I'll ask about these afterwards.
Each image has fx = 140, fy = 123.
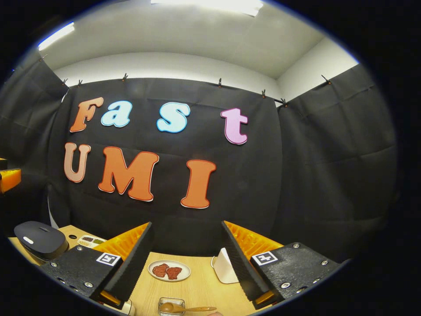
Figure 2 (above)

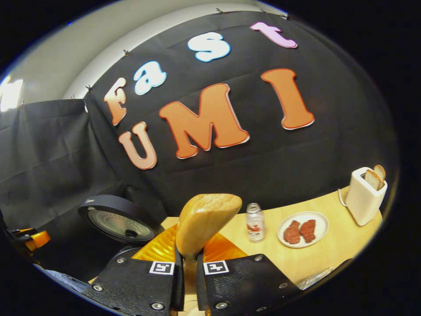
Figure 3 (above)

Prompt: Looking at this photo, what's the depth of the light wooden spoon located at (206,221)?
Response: Looks like 77 millimeters.

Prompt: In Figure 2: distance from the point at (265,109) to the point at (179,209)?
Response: 1012 millimeters or so.

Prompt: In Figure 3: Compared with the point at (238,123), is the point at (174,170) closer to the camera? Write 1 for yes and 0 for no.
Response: 0

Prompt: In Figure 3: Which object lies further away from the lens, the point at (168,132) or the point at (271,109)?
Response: I'd go with the point at (168,132).

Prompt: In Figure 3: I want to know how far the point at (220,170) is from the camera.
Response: Looks like 677 millimeters.

